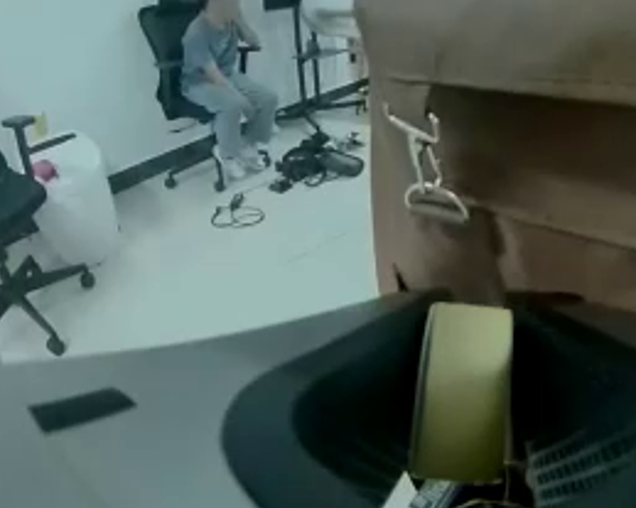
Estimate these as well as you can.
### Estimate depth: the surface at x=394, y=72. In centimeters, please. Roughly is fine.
12 centimeters

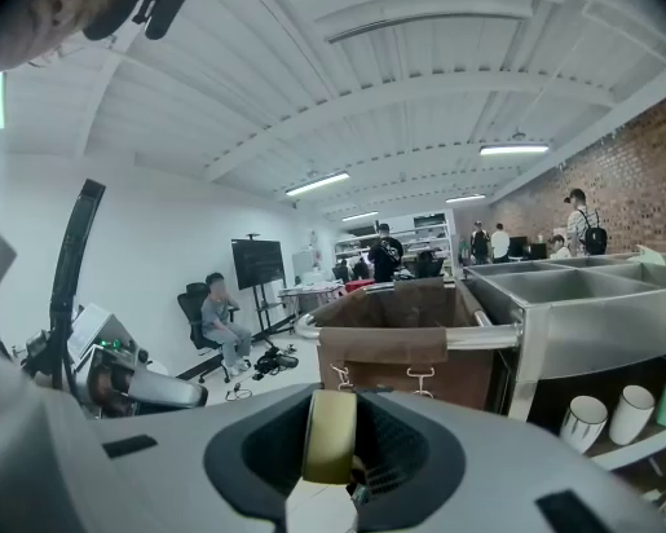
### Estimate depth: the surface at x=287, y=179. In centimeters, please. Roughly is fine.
363 centimeters

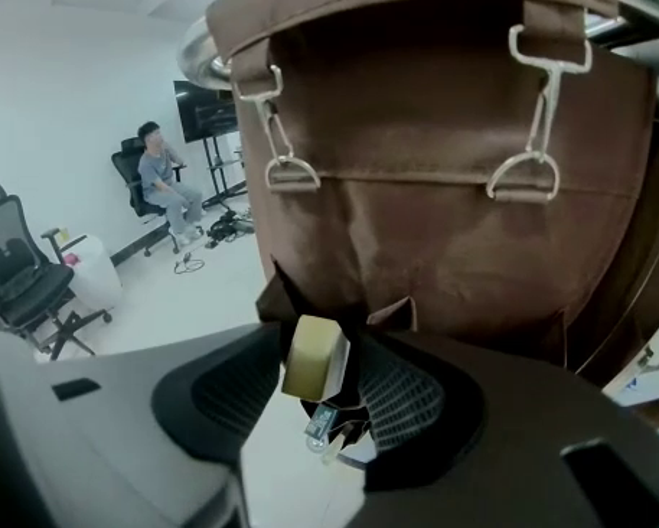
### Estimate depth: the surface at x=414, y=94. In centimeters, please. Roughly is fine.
7 centimeters

